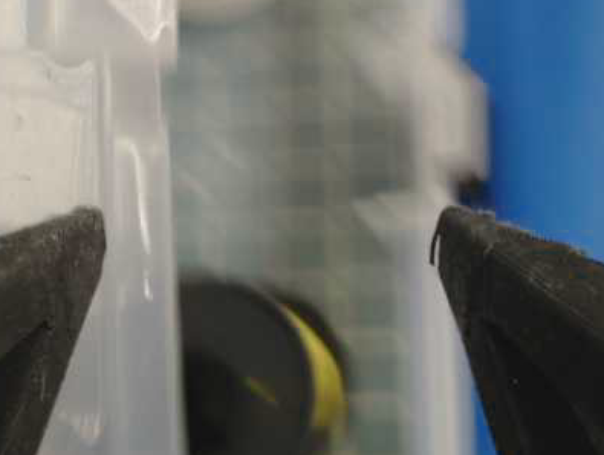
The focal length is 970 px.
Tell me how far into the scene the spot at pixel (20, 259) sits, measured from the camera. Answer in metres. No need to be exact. 0.13 metres
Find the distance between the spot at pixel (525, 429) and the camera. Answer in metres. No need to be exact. 0.13 metres
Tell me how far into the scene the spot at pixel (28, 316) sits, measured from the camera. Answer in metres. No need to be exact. 0.13 metres
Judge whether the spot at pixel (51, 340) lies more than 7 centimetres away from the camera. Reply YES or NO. YES
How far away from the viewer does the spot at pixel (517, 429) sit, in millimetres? 133 millimetres
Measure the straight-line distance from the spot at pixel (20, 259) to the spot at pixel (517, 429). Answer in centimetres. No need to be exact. 7 centimetres
